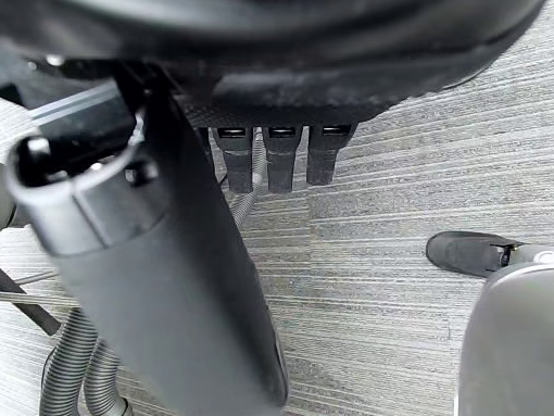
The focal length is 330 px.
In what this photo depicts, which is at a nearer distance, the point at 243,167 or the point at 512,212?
the point at 243,167

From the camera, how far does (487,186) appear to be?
1.752 feet

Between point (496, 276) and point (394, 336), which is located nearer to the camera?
point (496, 276)

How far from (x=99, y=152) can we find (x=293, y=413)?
752mm

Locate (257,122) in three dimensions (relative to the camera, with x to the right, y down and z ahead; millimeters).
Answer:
(-5, -23, 91)

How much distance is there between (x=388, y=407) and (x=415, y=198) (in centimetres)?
37.8

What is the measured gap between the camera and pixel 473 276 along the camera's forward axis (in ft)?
1.76

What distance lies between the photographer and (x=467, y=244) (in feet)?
1.69

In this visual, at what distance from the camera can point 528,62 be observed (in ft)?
1.71

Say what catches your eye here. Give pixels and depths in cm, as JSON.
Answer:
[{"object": "floor", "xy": [395, 206], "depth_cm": 59.3}]

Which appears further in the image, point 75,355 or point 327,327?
point 327,327

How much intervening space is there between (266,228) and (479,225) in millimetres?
390

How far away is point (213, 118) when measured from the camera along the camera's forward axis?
8.5 centimetres

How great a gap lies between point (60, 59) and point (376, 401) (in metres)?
0.70

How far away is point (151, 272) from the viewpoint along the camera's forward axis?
4.7 cm

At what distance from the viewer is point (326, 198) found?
65.4 centimetres

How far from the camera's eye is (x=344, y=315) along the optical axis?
0.63m

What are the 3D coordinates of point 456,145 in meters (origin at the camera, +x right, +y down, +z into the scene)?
(0.294, -0.102, 0.556)
